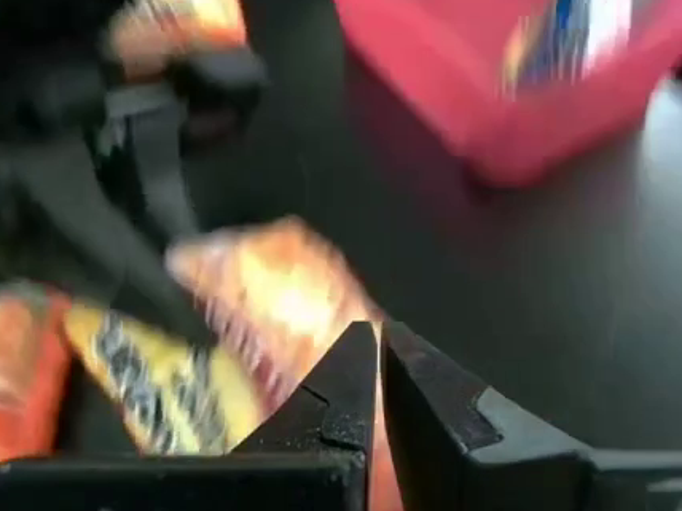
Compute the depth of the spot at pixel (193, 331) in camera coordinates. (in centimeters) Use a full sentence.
The camera sees the spot at pixel (193, 331) at a depth of 16.7 cm.

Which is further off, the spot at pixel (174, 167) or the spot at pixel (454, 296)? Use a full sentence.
Comparing the spot at pixel (174, 167) with the spot at pixel (454, 296), the object at greater depth is the spot at pixel (454, 296).

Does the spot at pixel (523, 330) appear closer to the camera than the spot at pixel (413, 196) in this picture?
Yes.

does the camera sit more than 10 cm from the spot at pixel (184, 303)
Yes.

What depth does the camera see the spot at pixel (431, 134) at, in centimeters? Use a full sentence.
In this image, the depth of the spot at pixel (431, 134) is roughly 29.3 cm.

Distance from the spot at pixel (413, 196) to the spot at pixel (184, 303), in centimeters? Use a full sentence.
In the real scene, the spot at pixel (184, 303) and the spot at pixel (413, 196) are separated by 14.5 cm, point to point.

